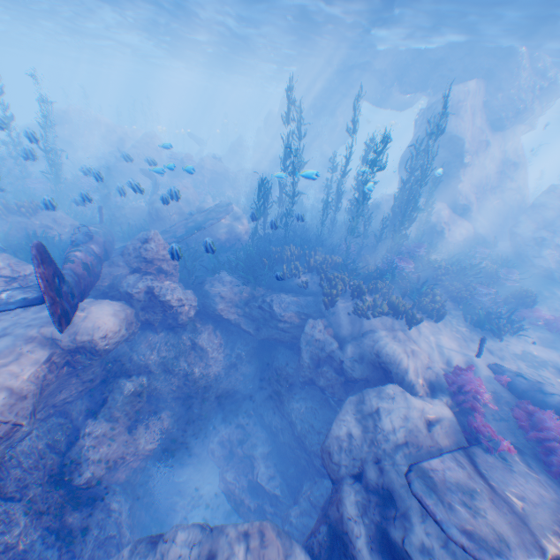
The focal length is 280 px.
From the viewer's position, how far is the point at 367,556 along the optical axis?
219 inches

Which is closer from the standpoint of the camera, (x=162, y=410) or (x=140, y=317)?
(x=140, y=317)

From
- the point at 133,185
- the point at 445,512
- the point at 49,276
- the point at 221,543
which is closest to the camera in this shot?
the point at 445,512

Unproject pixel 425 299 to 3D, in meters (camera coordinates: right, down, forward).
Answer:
(6.11, 0.84, 11.92)

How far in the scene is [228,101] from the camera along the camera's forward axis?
202ft

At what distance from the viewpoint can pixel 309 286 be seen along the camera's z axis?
12.4 meters

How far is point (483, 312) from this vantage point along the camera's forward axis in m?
12.3

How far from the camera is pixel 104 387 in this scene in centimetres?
899

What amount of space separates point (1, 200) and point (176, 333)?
13.7 m

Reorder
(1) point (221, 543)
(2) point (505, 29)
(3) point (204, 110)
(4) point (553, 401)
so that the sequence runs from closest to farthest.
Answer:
1. (1) point (221, 543)
2. (4) point (553, 401)
3. (2) point (505, 29)
4. (3) point (204, 110)

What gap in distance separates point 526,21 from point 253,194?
19.1 m

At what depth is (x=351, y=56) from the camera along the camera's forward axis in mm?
23107

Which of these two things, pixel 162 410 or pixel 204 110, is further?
pixel 204 110

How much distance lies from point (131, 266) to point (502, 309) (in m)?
16.6

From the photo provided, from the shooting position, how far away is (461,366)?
373 inches

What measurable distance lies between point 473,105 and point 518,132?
5.93m

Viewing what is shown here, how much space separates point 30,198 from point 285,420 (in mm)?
18581

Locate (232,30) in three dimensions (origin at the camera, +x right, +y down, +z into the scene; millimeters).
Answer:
(-3758, -19778, 22333)

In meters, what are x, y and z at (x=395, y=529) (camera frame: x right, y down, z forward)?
(2.32, 5.04, 5.73)

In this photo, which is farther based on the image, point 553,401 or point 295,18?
point 295,18

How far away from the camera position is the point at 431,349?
32.2 ft

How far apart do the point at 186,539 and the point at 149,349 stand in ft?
20.4

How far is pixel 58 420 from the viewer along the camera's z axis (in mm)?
8262
